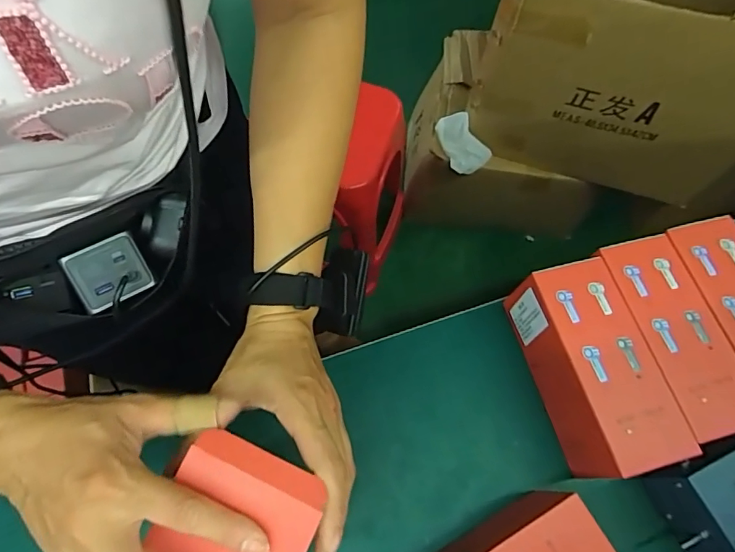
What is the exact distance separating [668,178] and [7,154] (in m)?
1.085

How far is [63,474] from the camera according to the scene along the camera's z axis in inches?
9.38

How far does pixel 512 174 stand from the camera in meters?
1.125

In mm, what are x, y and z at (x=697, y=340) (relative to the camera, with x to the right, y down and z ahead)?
(296, 58, 441)

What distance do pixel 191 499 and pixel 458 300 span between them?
114.9 centimetres

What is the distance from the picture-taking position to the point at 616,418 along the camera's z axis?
0.406 meters

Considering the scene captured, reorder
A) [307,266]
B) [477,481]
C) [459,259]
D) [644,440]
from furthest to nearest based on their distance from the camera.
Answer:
1. [459,259]
2. [477,481]
3. [644,440]
4. [307,266]

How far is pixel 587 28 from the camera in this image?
72.5 cm

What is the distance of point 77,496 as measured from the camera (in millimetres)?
233

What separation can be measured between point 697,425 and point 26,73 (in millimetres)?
497

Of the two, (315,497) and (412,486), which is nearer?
(315,497)

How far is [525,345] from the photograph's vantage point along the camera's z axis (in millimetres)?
500

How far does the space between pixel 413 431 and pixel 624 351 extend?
7.98 inches

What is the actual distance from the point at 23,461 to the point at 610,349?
44.1cm

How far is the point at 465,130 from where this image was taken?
1029 millimetres

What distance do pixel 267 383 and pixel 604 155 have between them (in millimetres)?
928

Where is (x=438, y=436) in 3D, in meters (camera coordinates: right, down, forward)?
(0.067, 0.153, 0.458)

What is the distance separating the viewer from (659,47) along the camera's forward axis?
0.771 m

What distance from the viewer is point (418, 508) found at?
439 mm

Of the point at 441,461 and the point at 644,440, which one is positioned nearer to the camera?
the point at 644,440

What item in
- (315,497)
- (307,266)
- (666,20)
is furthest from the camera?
(666,20)

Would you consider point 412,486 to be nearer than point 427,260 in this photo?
Yes

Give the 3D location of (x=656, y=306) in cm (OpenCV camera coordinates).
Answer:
(26.7, 2.8, 45.3)
